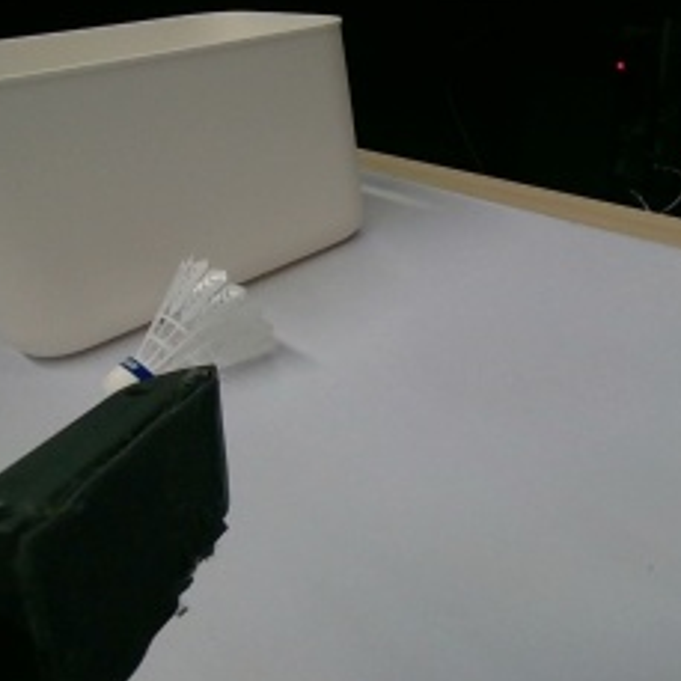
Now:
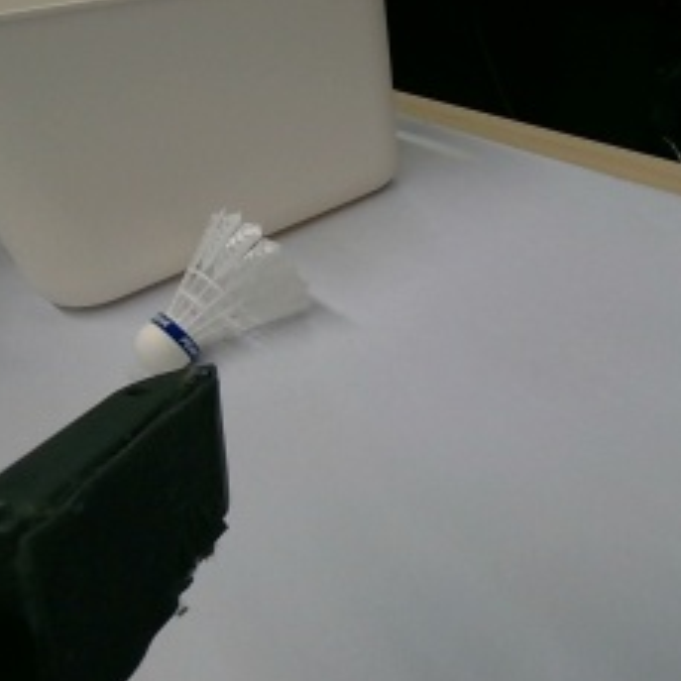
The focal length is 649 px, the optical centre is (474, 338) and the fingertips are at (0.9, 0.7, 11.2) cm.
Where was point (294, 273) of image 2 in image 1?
[259, 316]
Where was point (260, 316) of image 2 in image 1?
[227, 358]
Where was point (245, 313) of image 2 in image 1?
[211, 356]
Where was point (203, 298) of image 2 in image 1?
[171, 342]
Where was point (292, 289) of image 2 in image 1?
[258, 332]
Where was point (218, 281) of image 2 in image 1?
[185, 324]
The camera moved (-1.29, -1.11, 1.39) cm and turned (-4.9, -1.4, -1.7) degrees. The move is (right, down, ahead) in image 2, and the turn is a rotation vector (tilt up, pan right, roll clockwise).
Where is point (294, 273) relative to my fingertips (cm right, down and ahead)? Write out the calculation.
Match in image 1: (259, 316)
Lens distortion: small
Without the rotation = (259, 316) rotated by (4.9, 1.4, 1.7) degrees = (277, 254)
Parallax in y = 254 - 273 = -19 px
Pixels from centre = 254 - 338 = -84 px
Depth = (focal length * move down - pixels from centre * move ahead) / parallax = (649 * (-1.11) - (-84) * 1.39) / (-19) = (-720.39 - (-116.76)) / (-19) = -603.63 / (-19) = 31.8 cm
Right of the camera = (x - centre x) * depth / focal length = (294 - 474) * 31.8 / 649 = -8.8 cm
Down from the camera = (y - centre y) * depth / focal length = (273 - 338) * 31.8 / 649 = -3.2 cm
From the fingertips = (right, down, depth) - fingertips = (-8.8, -3.2, 31.8) - (0.9, 0.7, 11.2) = (-9.7, -3.9, 20.6) cm
Would closing now pinch that exact spot? no
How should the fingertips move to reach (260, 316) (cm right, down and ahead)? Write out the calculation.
Match in image 1: (227, 358)
Lens distortion: small
Without the rotation = (227, 358) rotated by (4.9, 1.4, 1.7) degrees = (245, 295)
Parallax in y = 295 - 316 = -21 px
Pixels from centre = 295 - 338 = -43 px
Depth = (focal length * move down - pixels from centre * move ahead) / parallax = (649 * (-1.11) - (-43) * 1.39) / (-21) = (-720.39 - (-59.77)) / (-21) = -660.62 / (-21) = 31.5 cm
Right of the camera = (x - centre x) * depth / focal length = (260 - 474) * 31.5 / 649 = -10.4 cm
Down from the camera = (y - centre y) * depth / focal length = (316 - 338) * 31.5 / 649 = -1.1 cm
From the fingertips = (right, down, depth) - fingertips = (-10.4, -1.1, 31.5) - (0.9, 0.7, 11.2) = (-11.3, -1.8, 20.3) cm
Would closing now pinch that exact spot? no
